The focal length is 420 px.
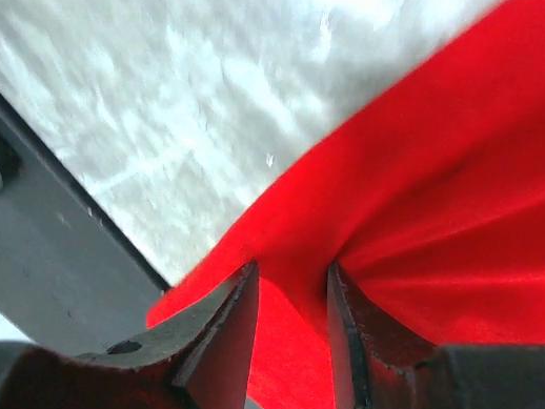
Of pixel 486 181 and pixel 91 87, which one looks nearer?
pixel 486 181

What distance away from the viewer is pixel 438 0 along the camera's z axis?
93 mm

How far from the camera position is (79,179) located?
6.70 inches

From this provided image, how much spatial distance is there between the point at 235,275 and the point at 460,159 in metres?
0.07

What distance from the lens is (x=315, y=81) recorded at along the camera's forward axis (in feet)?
0.37

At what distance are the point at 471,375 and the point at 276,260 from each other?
11.9 cm

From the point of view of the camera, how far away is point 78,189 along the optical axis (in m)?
0.17

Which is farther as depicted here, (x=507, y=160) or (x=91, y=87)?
(x=91, y=87)

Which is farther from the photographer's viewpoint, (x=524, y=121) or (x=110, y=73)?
(x=110, y=73)

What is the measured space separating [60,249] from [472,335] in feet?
0.59

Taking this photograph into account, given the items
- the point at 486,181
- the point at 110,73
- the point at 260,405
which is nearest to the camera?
the point at 486,181

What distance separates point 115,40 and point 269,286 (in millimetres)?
97

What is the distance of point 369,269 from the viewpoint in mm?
135

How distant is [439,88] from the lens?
101 millimetres

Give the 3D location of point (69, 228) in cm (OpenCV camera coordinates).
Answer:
(-8.8, 1.1, 18.7)

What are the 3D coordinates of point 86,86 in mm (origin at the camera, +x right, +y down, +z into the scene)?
(-61, -39, 143)

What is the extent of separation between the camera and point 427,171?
11.2cm

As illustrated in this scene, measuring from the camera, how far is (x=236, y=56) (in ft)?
0.39

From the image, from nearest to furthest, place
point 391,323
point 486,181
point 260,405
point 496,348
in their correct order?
point 496,348, point 391,323, point 486,181, point 260,405

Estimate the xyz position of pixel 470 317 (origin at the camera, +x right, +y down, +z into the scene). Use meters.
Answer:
(0.066, 0.038, 0.131)

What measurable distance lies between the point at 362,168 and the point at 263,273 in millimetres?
59

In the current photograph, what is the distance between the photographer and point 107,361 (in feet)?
0.21

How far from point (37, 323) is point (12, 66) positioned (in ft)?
0.50
